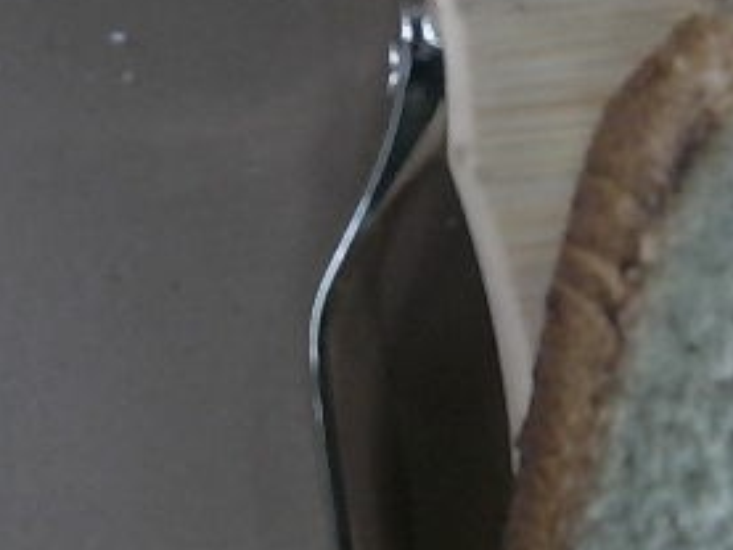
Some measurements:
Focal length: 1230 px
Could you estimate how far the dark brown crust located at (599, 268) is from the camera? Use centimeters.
11.9 centimeters.
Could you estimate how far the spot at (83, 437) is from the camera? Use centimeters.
15.1 centimeters.
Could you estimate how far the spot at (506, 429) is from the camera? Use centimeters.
15.3 centimeters.
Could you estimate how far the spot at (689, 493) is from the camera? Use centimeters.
12.4 centimeters.
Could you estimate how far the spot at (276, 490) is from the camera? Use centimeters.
15.5 centimeters.
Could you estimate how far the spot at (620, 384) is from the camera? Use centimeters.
11.9 centimeters.
